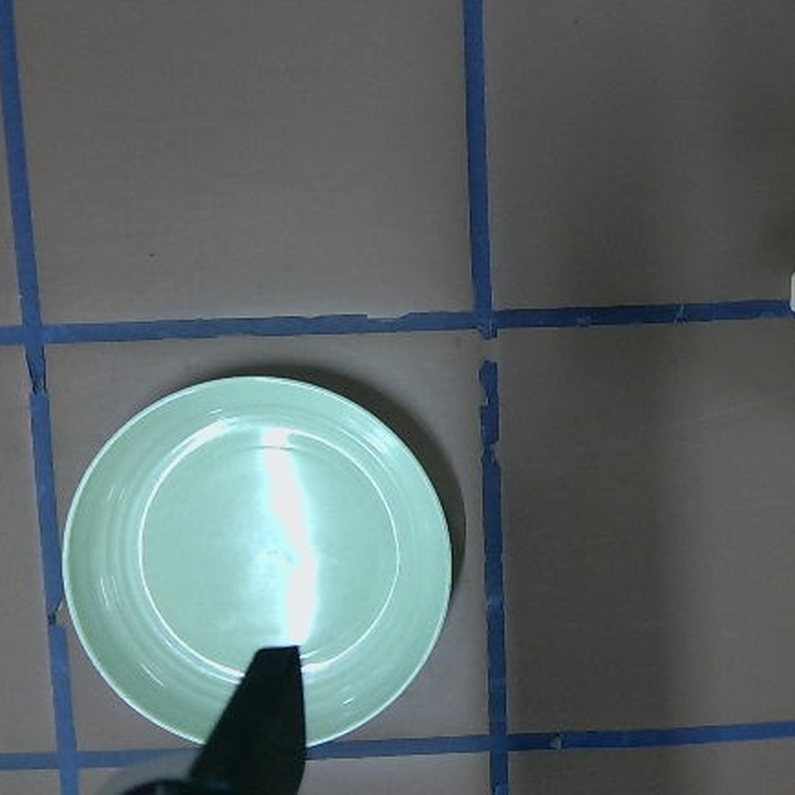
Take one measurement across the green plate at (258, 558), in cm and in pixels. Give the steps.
True size ≈ 20.8 cm
Opposite edges: (62, 554), (451, 566)
Size in pixels = √((451 − 62)² + (566 − 554)²) = 389 px
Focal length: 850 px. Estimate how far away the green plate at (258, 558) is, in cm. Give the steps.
Depth = focal length × true size ÷ size in pixels = 850 × 20.8 ÷ 389 = 45.4 cm
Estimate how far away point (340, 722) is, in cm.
46.6
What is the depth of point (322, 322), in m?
0.458
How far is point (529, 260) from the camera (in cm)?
45.8
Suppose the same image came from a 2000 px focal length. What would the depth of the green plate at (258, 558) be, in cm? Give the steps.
Depth = focal length × true size ÷ size in pixels = 2000 × 20.8 ÷ 389 = 106.9 cm
